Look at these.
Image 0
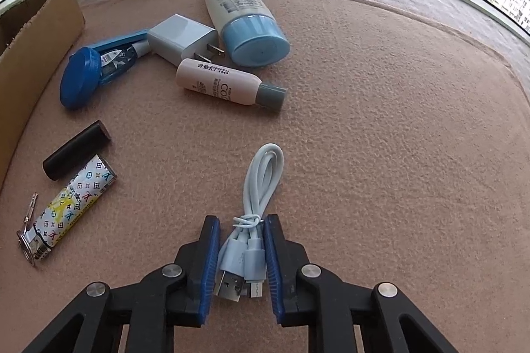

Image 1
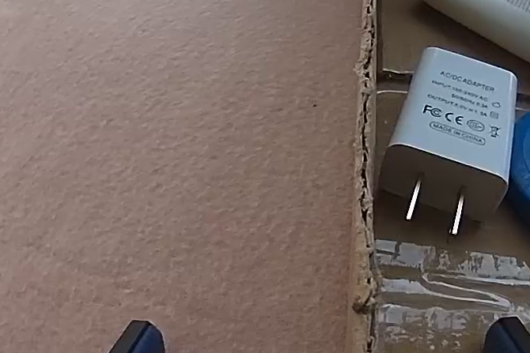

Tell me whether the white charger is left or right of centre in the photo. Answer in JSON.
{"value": "right"}
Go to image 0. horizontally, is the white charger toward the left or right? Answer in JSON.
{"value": "left"}
